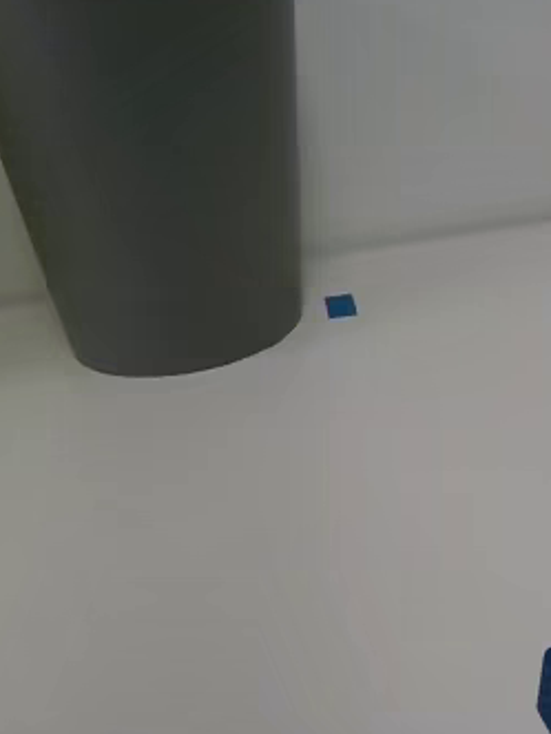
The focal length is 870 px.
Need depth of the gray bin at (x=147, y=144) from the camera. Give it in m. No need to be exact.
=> The camera is 0.46 meters from the gray bin at (x=147, y=144).
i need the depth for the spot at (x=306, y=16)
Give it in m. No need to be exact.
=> That's 0.60 meters.
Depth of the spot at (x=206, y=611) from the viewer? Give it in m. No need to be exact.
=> 0.33 meters.
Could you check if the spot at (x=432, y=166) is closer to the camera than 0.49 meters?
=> No.
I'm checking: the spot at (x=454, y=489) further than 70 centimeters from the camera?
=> No.
